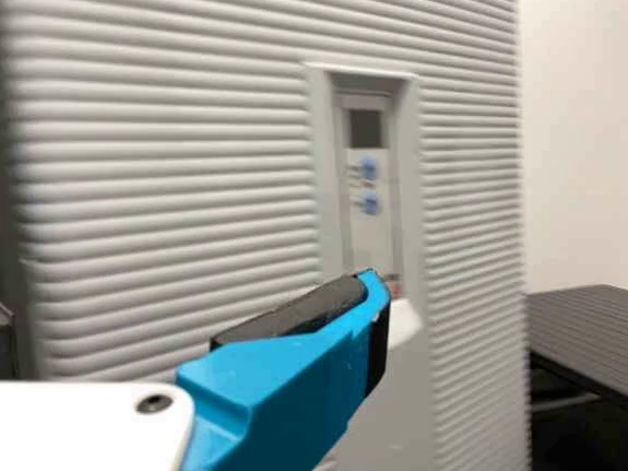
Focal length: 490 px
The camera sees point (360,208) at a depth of 0.246m.
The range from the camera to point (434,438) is 0.287m.
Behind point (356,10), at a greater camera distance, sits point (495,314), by 0.084m.
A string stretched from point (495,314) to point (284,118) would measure 0.194m.
